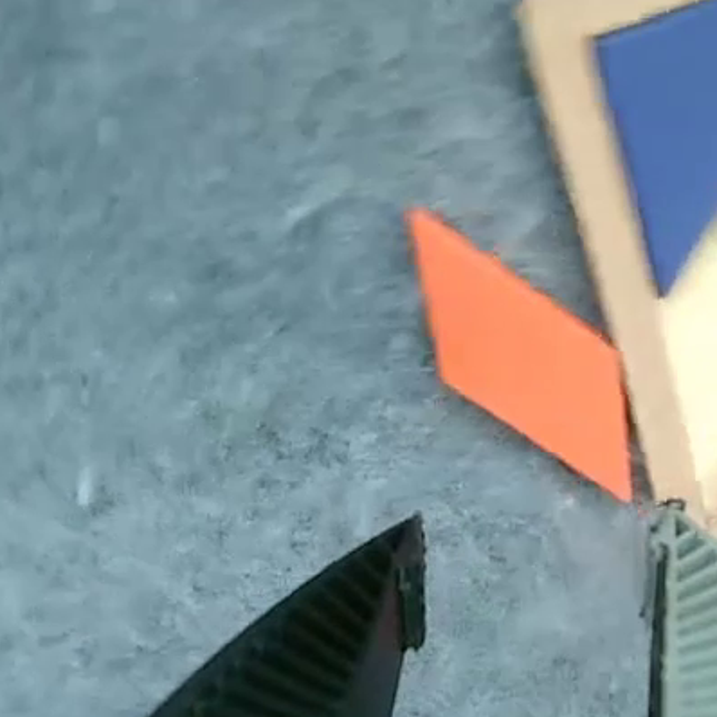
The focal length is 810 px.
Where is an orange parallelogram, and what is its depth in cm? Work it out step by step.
Pixel: (525, 353)
Edges: (480, 407), (557, 303)
Size in pixels = √((557 - 480)² + (407 - 303)²) = 129 px
Physical size ≈ 2.6 cm
Distance = focal length × physical size / size in pixels = 810 × 2.6 / 129 = 16.3 cm
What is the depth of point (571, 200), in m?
0.158
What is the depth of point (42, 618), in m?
0.198
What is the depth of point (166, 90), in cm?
15.2
